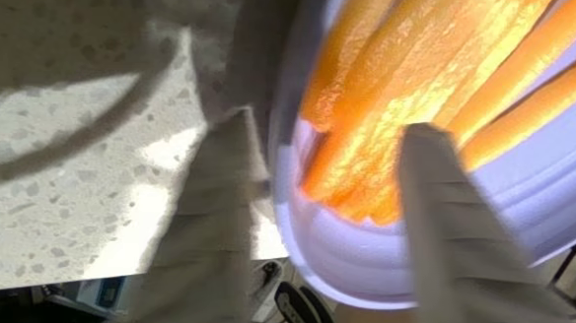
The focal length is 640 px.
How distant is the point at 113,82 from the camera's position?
13.9cm

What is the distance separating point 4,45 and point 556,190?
0.178 meters

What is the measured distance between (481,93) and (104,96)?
95mm

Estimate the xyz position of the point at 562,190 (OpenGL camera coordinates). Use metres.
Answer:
(0.093, -0.010, -0.220)

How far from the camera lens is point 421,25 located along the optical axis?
136mm

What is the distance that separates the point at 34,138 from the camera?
0.448ft

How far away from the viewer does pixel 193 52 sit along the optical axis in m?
0.145

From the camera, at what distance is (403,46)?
0.450ft

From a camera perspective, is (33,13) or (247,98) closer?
(33,13)

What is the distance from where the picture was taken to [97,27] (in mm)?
130

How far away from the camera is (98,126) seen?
0.143 meters

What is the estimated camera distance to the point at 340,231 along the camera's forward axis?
179mm

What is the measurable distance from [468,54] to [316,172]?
0.147 feet

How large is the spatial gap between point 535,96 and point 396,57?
2.82 inches

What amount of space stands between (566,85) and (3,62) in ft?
0.504

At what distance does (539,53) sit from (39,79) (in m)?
0.127

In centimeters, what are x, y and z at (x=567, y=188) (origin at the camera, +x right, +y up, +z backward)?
(9.4, -0.9, -22.0)

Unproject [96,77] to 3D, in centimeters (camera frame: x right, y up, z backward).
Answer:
(-4.1, 1.8, -13.6)

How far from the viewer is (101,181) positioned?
5.98 inches
